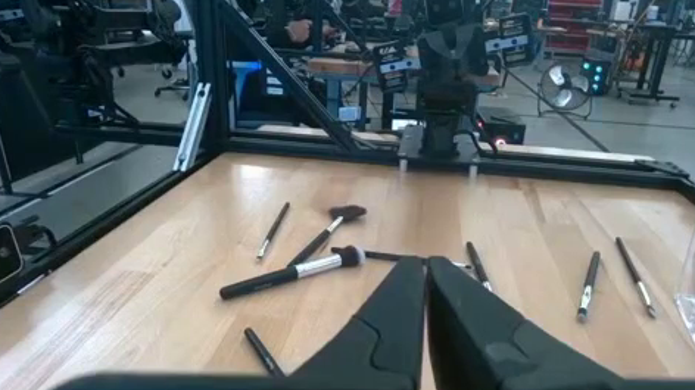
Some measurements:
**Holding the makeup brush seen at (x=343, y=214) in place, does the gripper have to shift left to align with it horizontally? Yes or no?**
yes

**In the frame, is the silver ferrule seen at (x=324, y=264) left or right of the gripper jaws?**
left

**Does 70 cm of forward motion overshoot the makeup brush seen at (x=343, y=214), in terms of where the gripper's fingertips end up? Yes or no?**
yes

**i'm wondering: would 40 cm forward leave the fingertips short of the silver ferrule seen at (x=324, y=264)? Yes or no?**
no

